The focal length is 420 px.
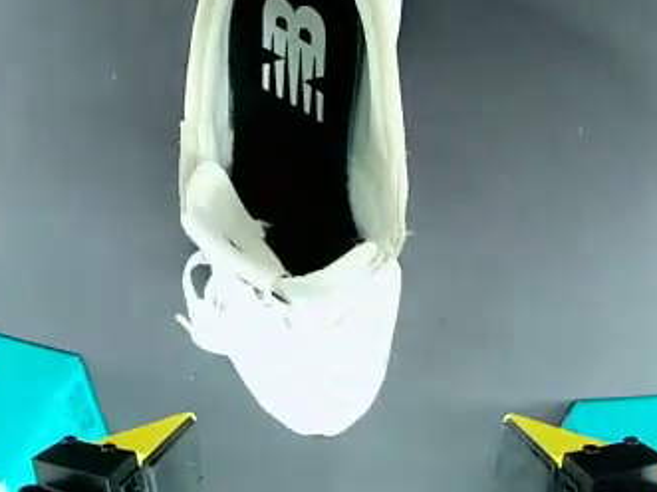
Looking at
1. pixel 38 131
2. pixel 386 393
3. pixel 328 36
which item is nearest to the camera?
pixel 328 36

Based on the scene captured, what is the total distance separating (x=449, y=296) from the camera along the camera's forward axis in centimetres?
26.6

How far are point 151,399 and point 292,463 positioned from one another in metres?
0.137

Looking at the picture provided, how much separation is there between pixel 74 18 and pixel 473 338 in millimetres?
345

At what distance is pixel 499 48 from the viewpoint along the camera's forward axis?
0.203 meters

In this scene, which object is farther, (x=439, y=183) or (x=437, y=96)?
(x=439, y=183)

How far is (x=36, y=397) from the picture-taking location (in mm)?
251

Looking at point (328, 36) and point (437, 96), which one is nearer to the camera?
point (328, 36)

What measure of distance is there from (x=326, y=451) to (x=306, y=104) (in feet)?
0.929

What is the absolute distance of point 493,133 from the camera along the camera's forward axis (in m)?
0.223

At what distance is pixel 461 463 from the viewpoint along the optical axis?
1.108 ft

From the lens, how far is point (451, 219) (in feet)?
0.804

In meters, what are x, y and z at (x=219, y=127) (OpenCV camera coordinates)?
(-0.042, -0.046, 0.154)

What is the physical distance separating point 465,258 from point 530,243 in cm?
4.6

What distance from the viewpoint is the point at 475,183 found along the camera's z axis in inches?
9.26

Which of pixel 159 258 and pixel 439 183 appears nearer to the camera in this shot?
pixel 439 183

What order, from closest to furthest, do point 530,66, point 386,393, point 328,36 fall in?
1. point 328,36
2. point 530,66
3. point 386,393

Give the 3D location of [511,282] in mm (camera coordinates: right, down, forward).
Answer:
(121, 24, 260)

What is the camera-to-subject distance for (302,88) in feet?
0.602

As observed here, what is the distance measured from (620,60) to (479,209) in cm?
13.8

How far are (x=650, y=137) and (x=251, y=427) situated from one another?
0.376 m

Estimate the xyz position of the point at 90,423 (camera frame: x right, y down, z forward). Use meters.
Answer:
(-0.216, 0.155, 0.308)

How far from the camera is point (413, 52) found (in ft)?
0.680
